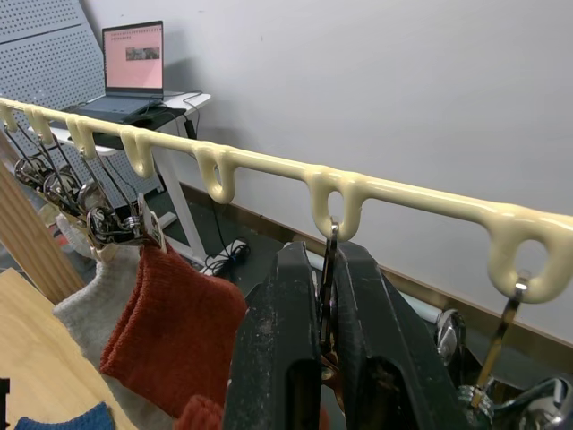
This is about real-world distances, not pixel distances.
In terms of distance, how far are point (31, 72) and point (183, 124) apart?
76.5cm

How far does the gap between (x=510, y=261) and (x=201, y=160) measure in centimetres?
8.9

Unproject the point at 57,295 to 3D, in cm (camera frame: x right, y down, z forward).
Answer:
(-30.3, 11.3, 46.0)

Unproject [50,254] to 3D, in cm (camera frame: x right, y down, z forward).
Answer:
(-30.3, 5.8, 44.6)

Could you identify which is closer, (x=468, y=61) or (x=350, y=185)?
(x=350, y=185)

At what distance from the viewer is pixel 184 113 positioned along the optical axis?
102.7 cm

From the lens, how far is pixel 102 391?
1.047 ft

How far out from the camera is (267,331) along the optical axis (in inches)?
2.51

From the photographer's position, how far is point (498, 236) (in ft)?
0.255

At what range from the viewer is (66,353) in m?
0.366

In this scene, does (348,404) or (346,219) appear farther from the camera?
(346,219)

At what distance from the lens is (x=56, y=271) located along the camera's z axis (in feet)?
1.480

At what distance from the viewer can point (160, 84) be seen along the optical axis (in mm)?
1129

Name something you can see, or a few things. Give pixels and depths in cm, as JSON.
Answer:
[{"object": "metal clip", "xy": [328, 269], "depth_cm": 9.0}]

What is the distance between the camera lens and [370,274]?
0.077 m

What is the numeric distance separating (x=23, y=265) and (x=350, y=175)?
48.4 cm

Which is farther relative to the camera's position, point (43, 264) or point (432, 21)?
point (432, 21)
